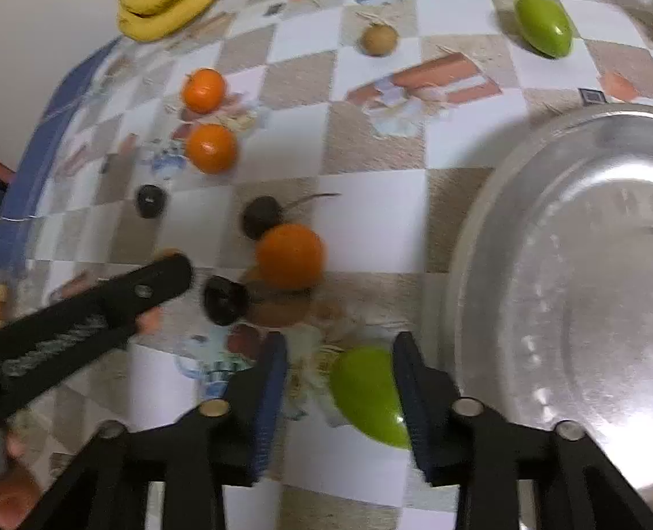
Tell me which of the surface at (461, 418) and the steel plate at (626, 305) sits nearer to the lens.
surface at (461, 418)

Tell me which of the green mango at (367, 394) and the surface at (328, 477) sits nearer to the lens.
green mango at (367, 394)

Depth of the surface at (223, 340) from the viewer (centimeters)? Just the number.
20.9

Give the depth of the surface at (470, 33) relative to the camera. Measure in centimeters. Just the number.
20.9

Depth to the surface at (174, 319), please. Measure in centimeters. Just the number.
22.8

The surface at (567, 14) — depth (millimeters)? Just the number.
183

